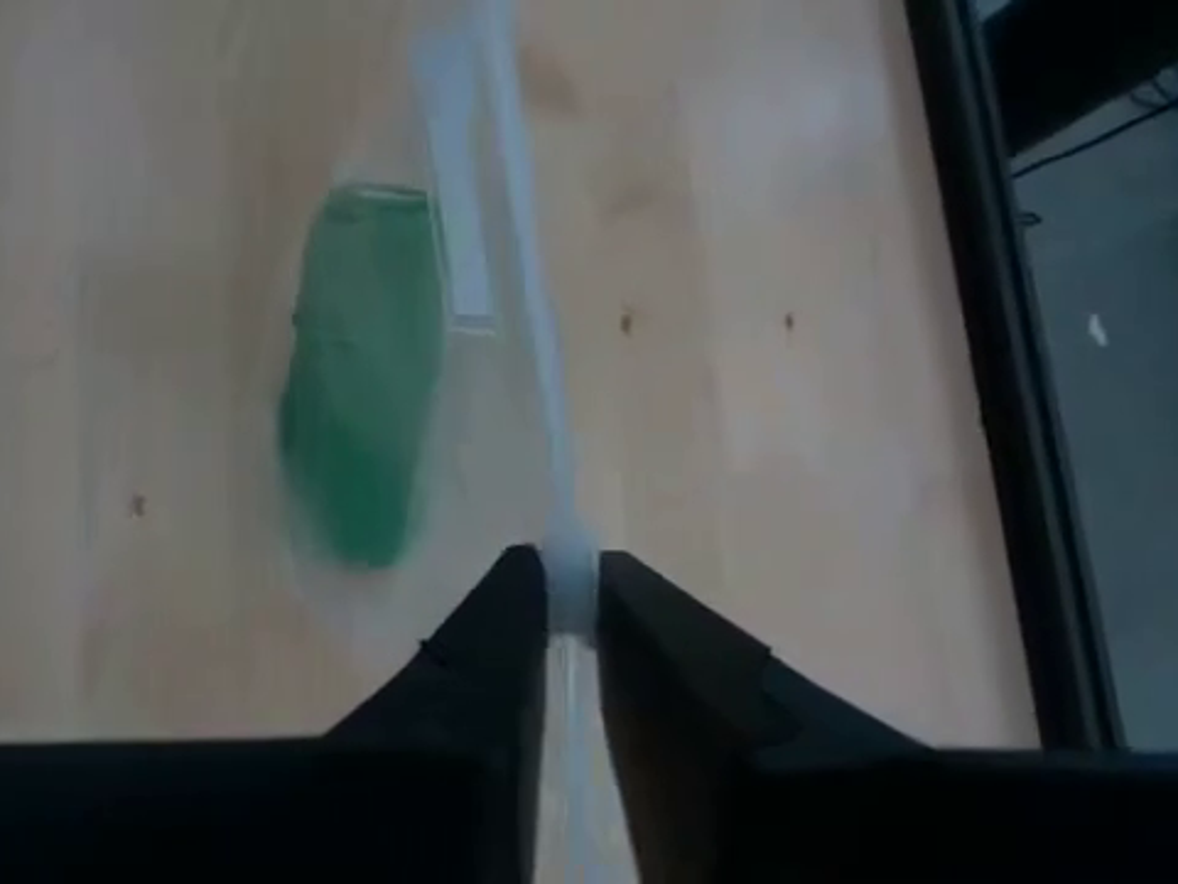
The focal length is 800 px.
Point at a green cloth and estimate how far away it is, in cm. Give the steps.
Position in the image: (369, 308)
Endpoints: (335, 557), (388, 187)
Size in the image = sqrt((388 - 335)**2 + (557 - 187)**2) = 374 px
True size ~ 12.3 cm
Distance from the camera = focal length * true size / size in the image = 800 * 12.3 / 374 = 26.3 cm
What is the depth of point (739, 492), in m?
0.29
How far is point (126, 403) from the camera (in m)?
0.23
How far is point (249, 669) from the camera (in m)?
0.23
